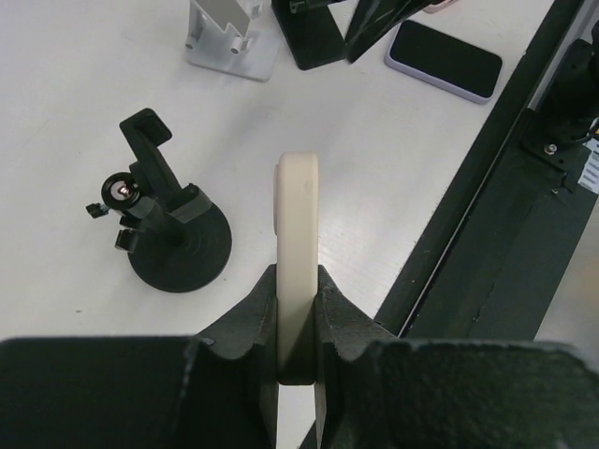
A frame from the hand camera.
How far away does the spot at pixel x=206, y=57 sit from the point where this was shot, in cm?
Approx. 46 cm.

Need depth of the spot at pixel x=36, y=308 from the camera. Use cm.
Approx. 38 cm.

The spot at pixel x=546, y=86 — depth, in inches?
Approx. 19 in.

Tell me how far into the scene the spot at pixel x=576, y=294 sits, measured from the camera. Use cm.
Approx. 43 cm.

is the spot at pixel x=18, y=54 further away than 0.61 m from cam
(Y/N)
N.

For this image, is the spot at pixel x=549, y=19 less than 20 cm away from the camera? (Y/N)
N.

